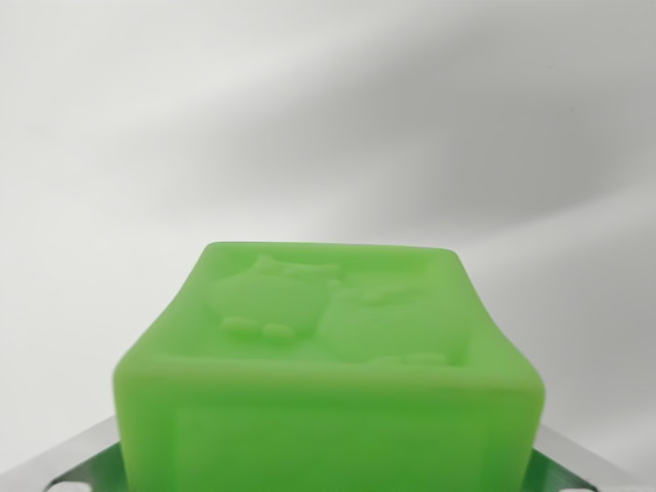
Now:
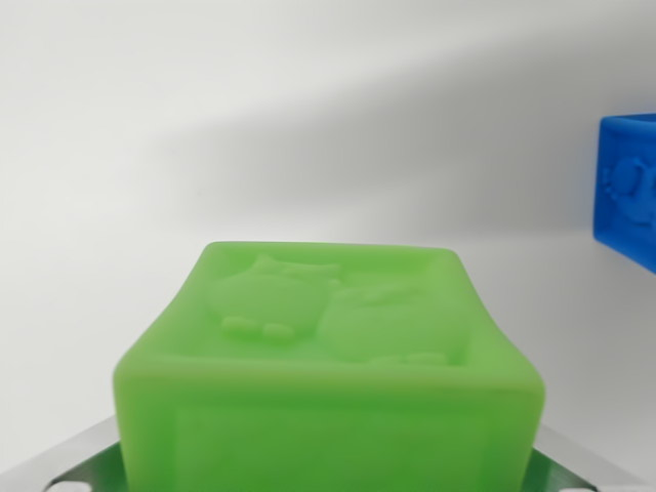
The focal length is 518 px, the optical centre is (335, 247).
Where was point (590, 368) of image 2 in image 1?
out of view
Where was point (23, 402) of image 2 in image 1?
hidden
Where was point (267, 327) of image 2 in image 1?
moved
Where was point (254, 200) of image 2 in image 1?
[633, 107]
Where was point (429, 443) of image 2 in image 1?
moved
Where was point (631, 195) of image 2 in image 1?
out of view
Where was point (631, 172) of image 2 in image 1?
out of view
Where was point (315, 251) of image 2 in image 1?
moved
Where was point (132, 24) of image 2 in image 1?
out of view
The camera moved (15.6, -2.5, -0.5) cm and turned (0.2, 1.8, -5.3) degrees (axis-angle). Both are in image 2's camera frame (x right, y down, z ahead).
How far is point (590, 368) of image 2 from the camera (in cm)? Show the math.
Match in image 1: out of view, so can't triangulate
Depth by eye ≈ 24.9 cm
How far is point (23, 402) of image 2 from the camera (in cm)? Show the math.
Match in image 1: hidden, so can't triangulate
Depth by eye ≈ 25.5 cm
